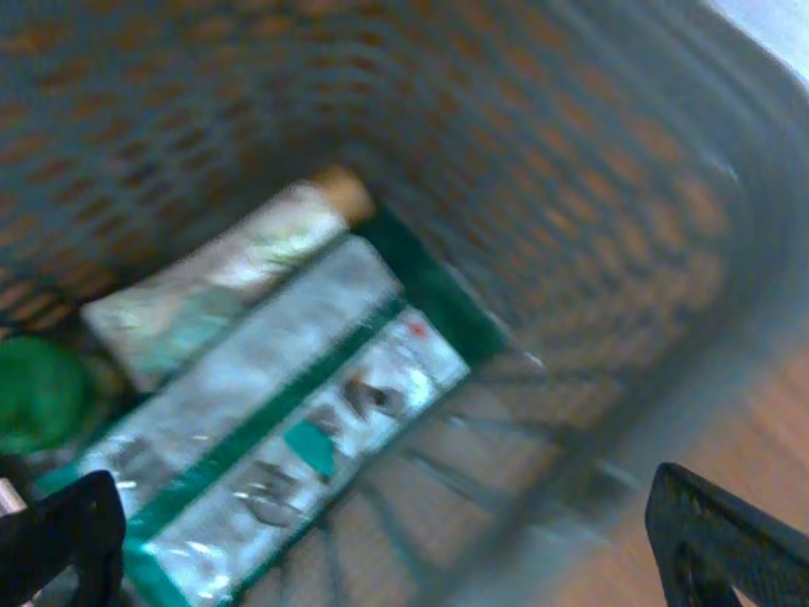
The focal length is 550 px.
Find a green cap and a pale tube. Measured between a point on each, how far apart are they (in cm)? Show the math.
Green cap: pixel (22, 392), depth ≈ 31.1 cm
Pale tube: pixel (213, 277), depth ≈ 38.6 cm
Offset in the image plane ≈ 11.1 cm
Depth offset = 38.6 − 31.1 = 7.5 cm
Total distance = √(offset in the image plane² + depth offset²) = √(11.1² + 7.5²) = 13.4 cm
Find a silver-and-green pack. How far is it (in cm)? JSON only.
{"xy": [285, 420], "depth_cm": 38.3}
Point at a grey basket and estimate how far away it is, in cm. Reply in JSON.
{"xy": [609, 201], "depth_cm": 28.3}
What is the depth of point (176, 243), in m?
0.41
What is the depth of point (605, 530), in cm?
16.1
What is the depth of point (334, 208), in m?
0.40
